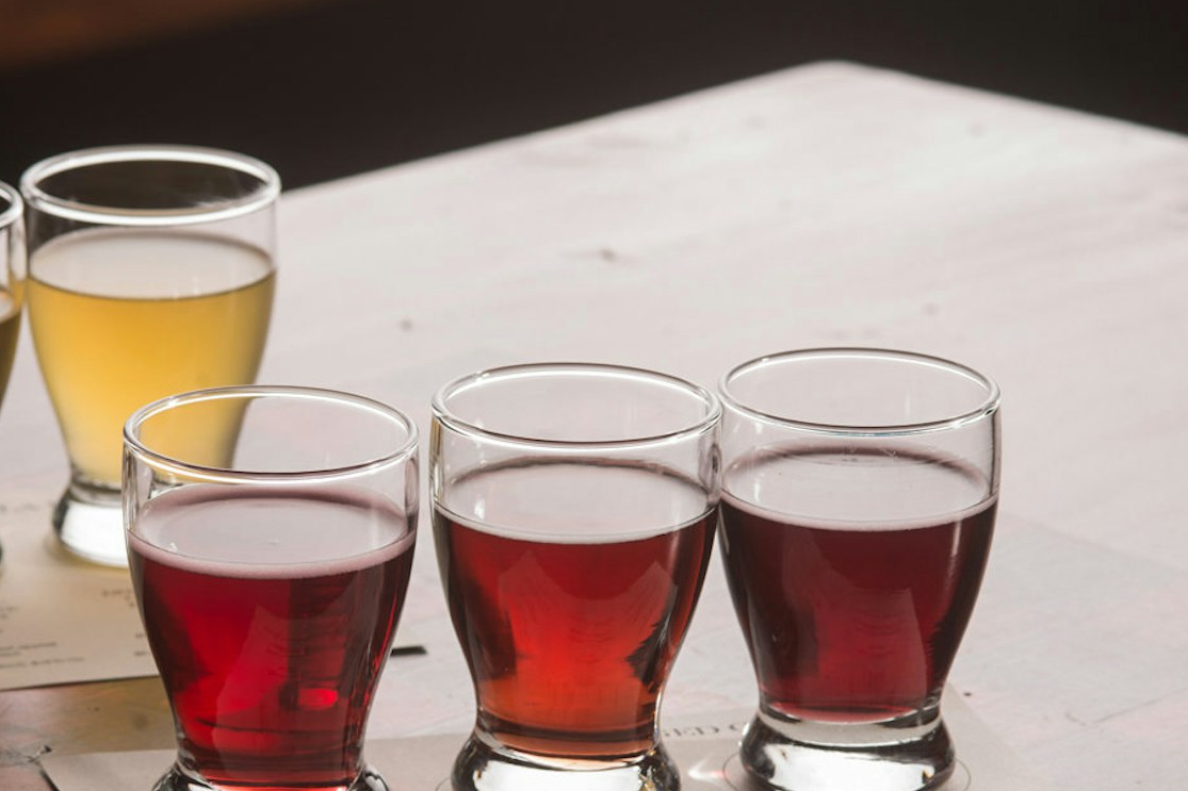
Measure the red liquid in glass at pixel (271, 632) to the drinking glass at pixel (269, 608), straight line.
5 millimetres
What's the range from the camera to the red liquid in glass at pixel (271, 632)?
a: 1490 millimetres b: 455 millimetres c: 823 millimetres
c
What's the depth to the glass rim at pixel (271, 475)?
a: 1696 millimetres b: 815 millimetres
b
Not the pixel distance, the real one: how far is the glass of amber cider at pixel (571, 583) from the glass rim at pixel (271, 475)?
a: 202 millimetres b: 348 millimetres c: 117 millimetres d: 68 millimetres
d
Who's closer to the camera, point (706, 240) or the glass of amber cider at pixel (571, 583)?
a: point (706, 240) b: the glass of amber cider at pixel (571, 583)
b
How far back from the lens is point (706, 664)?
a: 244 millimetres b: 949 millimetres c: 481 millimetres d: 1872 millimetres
b
